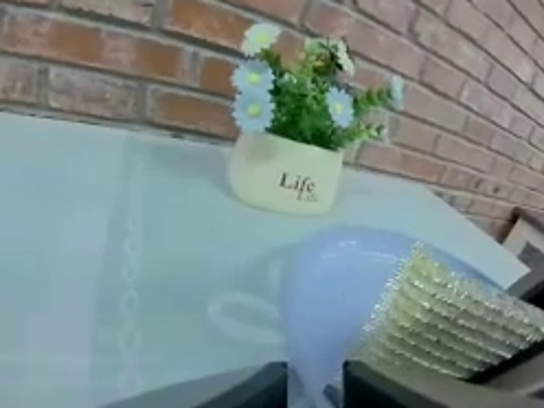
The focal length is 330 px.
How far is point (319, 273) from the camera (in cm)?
25.0
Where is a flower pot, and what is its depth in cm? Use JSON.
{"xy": [279, 174], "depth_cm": 31.8}
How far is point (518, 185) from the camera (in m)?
0.890
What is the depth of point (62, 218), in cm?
21.1
